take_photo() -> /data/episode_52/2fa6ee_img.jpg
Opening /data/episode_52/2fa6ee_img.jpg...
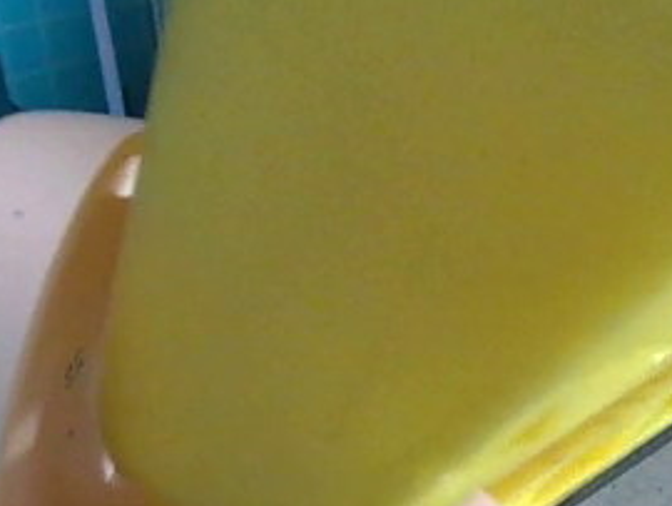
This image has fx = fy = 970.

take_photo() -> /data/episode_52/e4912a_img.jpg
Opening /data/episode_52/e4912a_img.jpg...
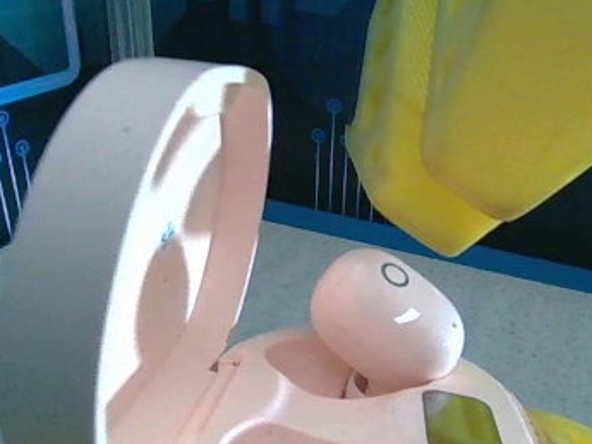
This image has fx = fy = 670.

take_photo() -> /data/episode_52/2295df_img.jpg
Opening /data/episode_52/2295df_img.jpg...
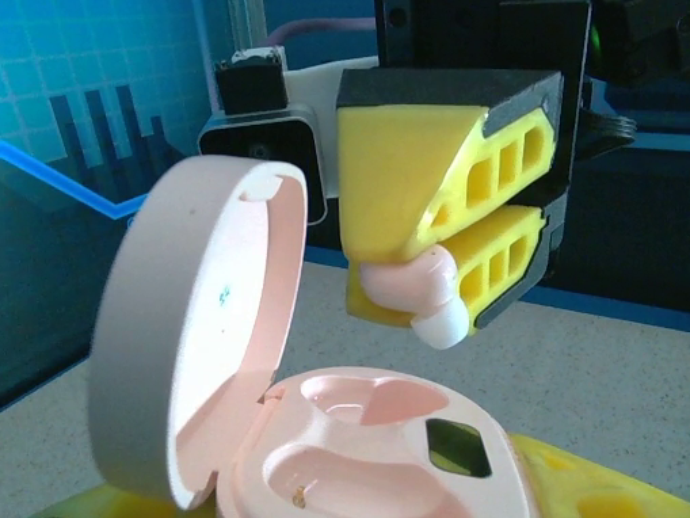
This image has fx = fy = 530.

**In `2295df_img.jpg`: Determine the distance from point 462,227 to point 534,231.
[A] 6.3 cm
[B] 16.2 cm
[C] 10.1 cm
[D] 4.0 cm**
D

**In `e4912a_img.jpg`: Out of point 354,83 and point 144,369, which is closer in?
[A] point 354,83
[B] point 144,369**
B

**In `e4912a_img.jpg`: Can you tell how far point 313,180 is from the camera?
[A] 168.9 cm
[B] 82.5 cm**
B

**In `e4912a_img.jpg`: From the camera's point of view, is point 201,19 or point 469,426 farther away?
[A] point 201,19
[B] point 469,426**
A

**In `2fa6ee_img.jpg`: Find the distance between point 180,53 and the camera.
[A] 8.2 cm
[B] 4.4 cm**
B

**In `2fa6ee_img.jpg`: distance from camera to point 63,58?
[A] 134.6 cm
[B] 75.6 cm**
B

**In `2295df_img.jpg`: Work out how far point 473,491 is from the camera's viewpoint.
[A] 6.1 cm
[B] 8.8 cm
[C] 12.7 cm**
A

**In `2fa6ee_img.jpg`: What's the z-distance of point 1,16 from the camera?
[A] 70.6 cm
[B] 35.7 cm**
A

